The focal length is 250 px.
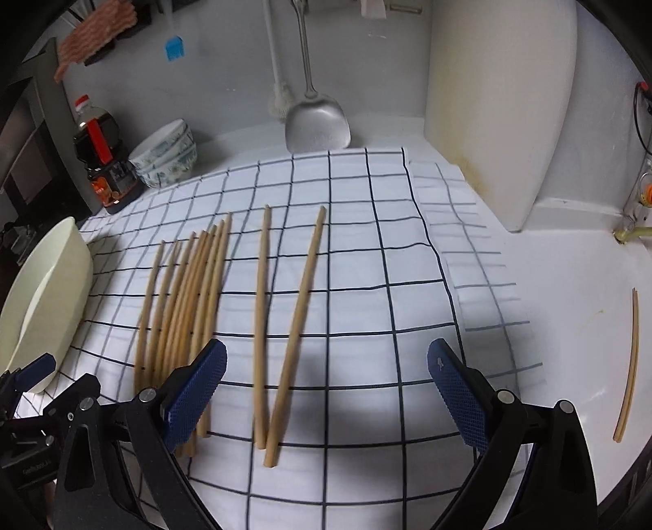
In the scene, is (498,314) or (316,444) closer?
(316,444)

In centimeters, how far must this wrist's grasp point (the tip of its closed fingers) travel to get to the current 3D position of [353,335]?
4.7

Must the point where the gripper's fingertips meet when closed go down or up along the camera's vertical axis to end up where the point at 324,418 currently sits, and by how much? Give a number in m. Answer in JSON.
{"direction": "down", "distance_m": 0.051}

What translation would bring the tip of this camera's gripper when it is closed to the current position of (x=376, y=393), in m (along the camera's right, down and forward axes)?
(0.030, 0.036, 0.017)

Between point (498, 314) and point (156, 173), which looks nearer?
point (498, 314)

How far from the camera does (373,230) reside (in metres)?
0.23

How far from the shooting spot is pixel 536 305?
0.17m

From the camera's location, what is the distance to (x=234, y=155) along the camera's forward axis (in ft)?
1.32

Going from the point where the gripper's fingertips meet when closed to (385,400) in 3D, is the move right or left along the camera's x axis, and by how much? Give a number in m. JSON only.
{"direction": "right", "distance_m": 0.035}

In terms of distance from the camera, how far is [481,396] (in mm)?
64

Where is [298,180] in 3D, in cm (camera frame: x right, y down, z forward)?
(-3.6, -12.0, 29.1)

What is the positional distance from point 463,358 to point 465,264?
9.0 cm

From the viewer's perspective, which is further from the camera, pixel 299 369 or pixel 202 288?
pixel 202 288

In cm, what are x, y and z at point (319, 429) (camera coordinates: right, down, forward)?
(-0.5, 9.3, 13.6)

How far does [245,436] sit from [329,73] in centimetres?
47.1

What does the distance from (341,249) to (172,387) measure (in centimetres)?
17.7

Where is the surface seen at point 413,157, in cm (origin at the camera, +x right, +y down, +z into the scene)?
(13.3, -18.7, 34.1)

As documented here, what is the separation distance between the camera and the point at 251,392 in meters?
0.15

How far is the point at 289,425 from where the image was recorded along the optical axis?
13.8 cm

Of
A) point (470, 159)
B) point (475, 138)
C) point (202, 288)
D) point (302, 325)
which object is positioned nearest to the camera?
point (302, 325)

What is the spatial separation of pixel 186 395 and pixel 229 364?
0.10 meters

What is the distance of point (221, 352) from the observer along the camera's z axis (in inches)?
4.16

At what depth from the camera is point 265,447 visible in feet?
0.42

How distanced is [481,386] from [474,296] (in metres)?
0.13

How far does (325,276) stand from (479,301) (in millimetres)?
130

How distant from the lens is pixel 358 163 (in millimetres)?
287

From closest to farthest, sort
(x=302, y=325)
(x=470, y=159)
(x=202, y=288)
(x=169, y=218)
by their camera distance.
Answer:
(x=302, y=325)
(x=202, y=288)
(x=470, y=159)
(x=169, y=218)
